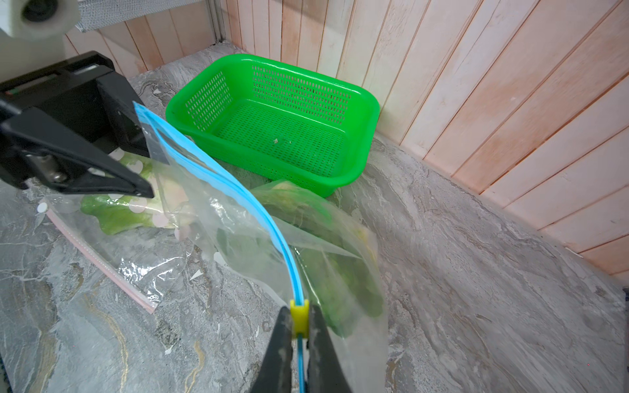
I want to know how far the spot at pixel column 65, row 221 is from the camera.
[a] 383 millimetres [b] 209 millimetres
[a] 383 millimetres
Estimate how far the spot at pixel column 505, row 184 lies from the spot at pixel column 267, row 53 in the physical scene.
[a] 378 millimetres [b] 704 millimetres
[b] 704 millimetres
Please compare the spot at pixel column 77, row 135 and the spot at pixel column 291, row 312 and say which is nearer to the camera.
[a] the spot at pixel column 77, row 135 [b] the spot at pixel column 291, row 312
[b] the spot at pixel column 291, row 312
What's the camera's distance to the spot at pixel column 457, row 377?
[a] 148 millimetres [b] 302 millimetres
[b] 302 millimetres
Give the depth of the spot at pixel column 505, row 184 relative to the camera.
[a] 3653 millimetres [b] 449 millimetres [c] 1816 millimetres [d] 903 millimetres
[b] 449 millimetres
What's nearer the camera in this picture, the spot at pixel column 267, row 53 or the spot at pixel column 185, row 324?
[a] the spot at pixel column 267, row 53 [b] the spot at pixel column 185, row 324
[b] the spot at pixel column 185, row 324
